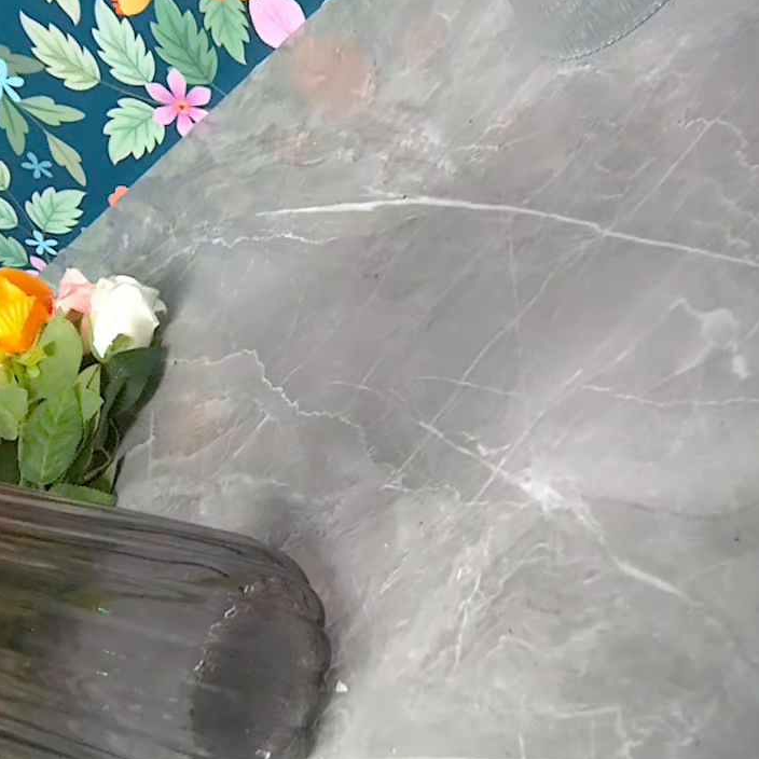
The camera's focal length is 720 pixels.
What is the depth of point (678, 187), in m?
0.259
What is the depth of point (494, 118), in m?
0.346
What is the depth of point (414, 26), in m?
0.432
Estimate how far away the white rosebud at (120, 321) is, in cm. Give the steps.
Physical size ≈ 5.0 cm
Edges: (108, 354), (136, 281)
Size in the image = √((136 - 108)² + (354 - 281)²) = 78 px
Depth = focal length × physical size / size in the image = 720 × 5.0 / 78 = 46.2 cm
